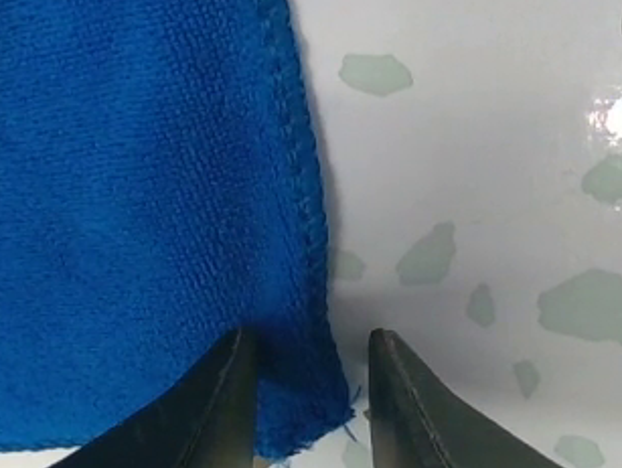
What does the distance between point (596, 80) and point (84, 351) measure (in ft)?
0.359

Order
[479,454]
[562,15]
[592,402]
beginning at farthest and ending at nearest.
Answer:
[592,402] → [562,15] → [479,454]

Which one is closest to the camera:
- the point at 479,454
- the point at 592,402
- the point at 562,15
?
the point at 479,454

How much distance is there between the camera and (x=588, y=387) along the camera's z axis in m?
0.145

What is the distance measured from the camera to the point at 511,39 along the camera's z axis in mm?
122

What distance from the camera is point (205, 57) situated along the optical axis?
0.130 meters

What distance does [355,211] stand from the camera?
0.459 ft

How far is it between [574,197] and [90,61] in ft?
0.275

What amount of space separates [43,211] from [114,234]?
14mm

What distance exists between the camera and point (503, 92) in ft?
0.411

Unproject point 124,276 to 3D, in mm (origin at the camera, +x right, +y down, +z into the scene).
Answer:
(-36, 8, 153)

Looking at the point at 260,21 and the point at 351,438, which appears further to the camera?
the point at 351,438

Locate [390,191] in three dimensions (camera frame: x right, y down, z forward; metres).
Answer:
(0.014, -0.007, 0.137)

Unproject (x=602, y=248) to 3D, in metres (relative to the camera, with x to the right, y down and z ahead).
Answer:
(0.049, 0.002, 0.133)

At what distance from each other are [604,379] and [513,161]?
0.046 metres

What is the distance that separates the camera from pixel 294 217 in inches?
5.48

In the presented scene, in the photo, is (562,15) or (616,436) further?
(616,436)

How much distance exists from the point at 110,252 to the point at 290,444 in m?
0.051

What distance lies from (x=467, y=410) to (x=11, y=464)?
5.00 inches

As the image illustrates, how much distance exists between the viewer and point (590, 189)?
129mm

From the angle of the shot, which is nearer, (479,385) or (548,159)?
(548,159)

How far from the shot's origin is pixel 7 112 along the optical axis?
0.469 ft

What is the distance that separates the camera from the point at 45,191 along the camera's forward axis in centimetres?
14.9
